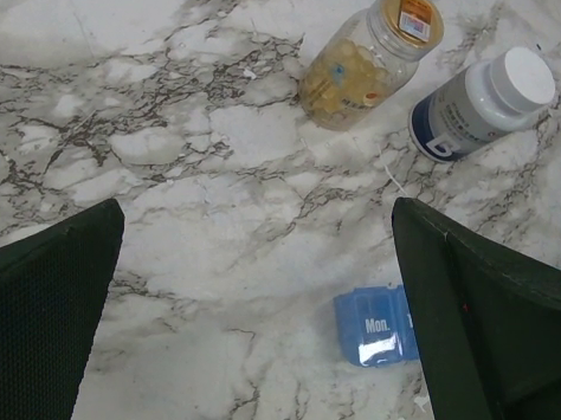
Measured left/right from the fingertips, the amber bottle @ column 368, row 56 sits 5.5 cm right.
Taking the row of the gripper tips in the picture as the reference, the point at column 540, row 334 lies below it.
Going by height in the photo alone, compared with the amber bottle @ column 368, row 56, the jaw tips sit lower.
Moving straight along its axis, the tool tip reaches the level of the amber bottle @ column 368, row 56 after 11.5 cm.
